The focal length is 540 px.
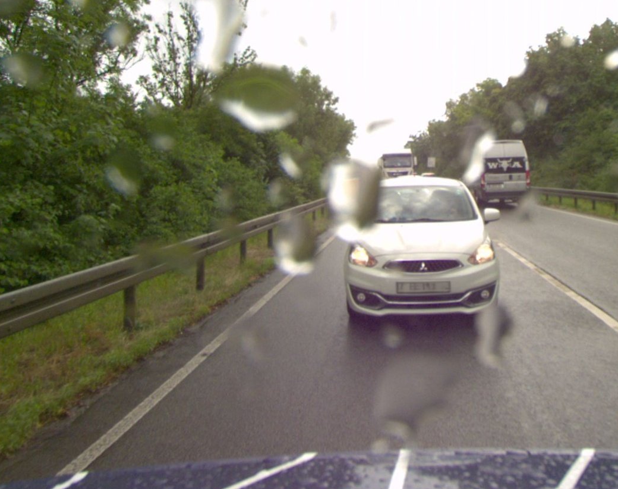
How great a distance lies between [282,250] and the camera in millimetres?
11856

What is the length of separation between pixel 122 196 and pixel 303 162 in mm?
18577

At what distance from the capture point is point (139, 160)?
12.4 metres

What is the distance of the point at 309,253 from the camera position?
480 inches

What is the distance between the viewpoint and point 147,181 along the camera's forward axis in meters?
11.9

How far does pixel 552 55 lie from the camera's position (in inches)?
1248

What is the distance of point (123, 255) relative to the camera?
34.9 ft

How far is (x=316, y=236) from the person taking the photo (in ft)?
47.6

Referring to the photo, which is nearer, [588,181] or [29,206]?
[29,206]

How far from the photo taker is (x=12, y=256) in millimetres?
8189

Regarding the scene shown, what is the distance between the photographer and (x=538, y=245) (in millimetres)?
11373

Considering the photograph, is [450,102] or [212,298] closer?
[212,298]

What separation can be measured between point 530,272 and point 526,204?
12128mm

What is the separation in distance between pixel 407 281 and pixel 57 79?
7.24 m

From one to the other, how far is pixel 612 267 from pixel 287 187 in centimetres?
1654

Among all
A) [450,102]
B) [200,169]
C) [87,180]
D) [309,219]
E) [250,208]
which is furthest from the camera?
[450,102]

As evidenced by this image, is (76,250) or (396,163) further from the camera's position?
(396,163)

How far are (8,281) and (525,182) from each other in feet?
54.9

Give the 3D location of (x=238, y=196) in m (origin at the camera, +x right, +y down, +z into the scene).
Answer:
(-1.75, -1.35, 15.06)

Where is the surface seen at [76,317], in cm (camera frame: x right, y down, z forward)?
(-188, 58, 509)

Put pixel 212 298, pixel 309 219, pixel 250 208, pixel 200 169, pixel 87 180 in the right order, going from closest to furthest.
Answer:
pixel 212 298 → pixel 87 180 → pixel 200 169 → pixel 250 208 → pixel 309 219

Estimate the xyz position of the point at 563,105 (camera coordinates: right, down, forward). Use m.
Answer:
(16.45, -8.86, 31.88)

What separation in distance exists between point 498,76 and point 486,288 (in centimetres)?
5005
